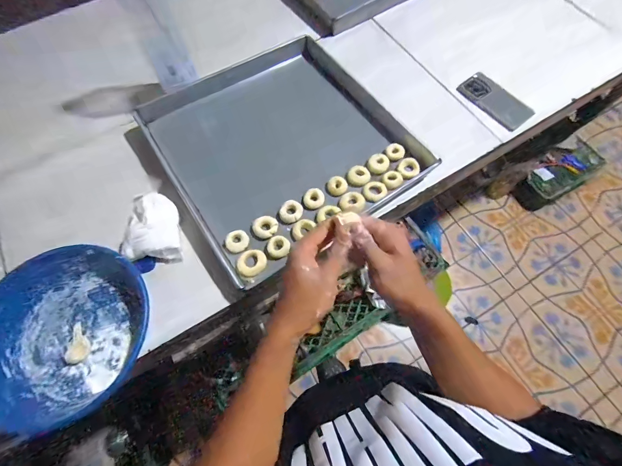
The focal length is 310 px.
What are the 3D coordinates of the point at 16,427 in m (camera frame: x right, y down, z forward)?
(-0.439, 0.291, 0.462)

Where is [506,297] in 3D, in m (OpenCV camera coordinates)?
(0.952, 0.313, 1.525)

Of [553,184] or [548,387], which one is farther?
[553,184]

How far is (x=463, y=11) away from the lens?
1.258m

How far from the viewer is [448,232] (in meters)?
1.600

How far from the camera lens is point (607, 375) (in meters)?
1.407

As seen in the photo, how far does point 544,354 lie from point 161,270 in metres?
1.634

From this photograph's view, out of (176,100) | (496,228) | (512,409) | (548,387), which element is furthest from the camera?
(496,228)

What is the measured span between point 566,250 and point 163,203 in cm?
189.8

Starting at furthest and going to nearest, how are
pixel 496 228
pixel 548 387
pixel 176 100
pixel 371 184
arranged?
pixel 496 228 > pixel 548 387 > pixel 176 100 > pixel 371 184

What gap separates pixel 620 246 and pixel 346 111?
1.826 m

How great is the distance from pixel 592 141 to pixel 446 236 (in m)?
1.300

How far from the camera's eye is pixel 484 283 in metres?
1.545

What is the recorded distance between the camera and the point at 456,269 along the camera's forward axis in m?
1.568

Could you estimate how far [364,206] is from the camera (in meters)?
0.627

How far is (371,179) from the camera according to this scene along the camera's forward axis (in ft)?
2.098

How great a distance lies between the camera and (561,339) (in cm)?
145.1

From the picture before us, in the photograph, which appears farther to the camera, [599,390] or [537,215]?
[537,215]

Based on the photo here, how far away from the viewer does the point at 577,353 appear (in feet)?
4.688

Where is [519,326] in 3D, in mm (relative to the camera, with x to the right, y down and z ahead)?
(973, 438, 1468)

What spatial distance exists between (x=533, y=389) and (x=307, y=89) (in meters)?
1.530

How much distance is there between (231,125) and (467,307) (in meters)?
1.348

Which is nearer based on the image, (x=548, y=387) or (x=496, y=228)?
(x=548, y=387)
